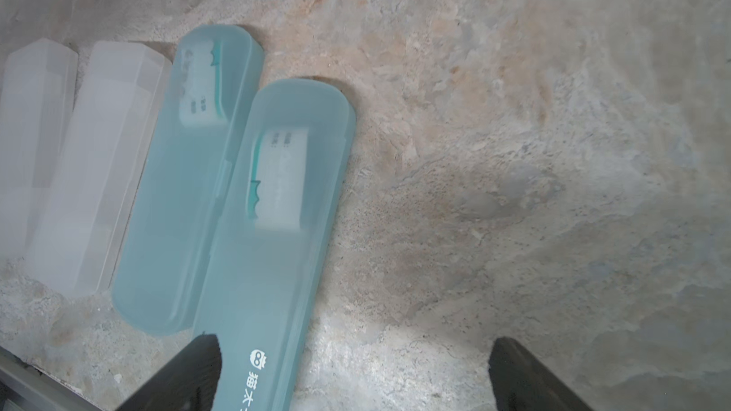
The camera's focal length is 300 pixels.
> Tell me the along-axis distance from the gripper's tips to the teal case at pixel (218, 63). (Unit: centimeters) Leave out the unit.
18.3
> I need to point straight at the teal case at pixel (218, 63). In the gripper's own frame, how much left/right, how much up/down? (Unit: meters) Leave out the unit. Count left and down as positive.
0.109, -0.055
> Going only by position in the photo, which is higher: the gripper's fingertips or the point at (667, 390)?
the gripper's fingertips
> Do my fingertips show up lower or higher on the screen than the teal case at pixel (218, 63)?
lower
